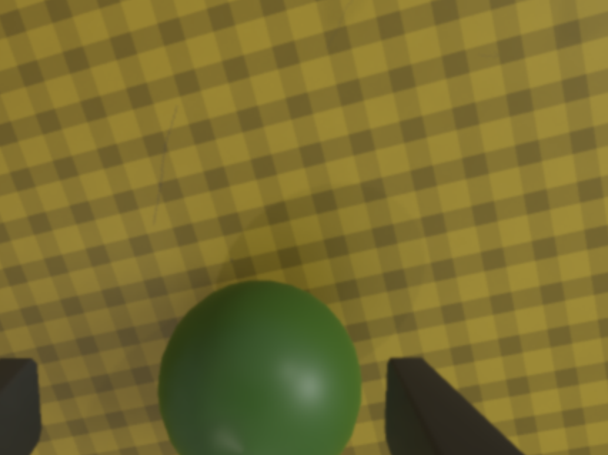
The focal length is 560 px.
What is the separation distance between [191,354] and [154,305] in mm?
60

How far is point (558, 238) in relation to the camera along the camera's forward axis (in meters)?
0.206

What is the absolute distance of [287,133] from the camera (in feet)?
0.642

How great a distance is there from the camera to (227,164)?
0.200 metres

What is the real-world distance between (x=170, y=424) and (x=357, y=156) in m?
0.106

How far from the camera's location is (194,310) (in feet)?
0.595

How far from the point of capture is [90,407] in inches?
9.29

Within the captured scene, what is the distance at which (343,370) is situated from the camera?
0.172 metres

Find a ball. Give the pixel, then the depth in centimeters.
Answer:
(260, 388), 15.8 centimeters

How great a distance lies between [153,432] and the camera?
239 millimetres

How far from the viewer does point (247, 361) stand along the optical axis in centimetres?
16.0

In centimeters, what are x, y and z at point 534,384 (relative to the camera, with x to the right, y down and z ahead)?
(8.7, 5.9, 22.6)

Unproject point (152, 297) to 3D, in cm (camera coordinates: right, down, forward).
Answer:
(-6.0, 2.7, 21.8)
